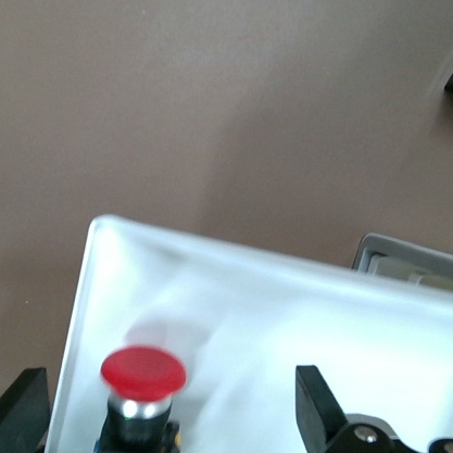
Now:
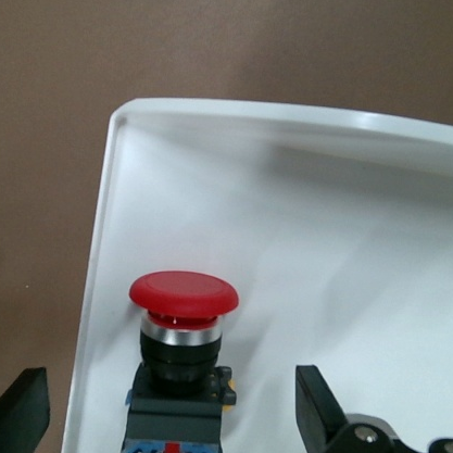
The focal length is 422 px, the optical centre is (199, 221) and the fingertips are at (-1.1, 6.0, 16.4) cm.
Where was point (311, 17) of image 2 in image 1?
[288, 88]
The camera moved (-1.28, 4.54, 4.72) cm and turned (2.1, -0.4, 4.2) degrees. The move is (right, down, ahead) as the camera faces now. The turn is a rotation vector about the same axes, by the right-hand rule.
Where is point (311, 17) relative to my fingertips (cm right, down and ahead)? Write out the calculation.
Match in image 1: (288, 88)
Lens distortion: small
With the camera's turn undone = (288, 88) rotated by (-2.1, 0.4, -4.2) degrees = (281, 98)
Disparity in y = 98 - 17 = 81 px
Pixels from centre = 98 - 221 = -123 px
Depth = (focal length · move down - pixels from centre · move ahead) / disparity = (422 · 4.54 - (-123) · 4.72) / 81 = (1915.88 - (-580.56)) / 81 = 2496.44 / 81 = 30.8 cm
Right of the camera = (x - centre x) · depth / focal length = (311 - 199) · 30.8 / 422 = 8.2 cm
Down from the camera = (y - centre y) · depth / focal length = (17 - 221) · 30.8 / 422 = -14.9 cm
Offset = (right, down, depth) - fingertips = (8.2, -14.9, 30.8) - (-1.1, 6.0, 16.4) = (9.3, -20.9, 14.4) cm
Between the fingers? no
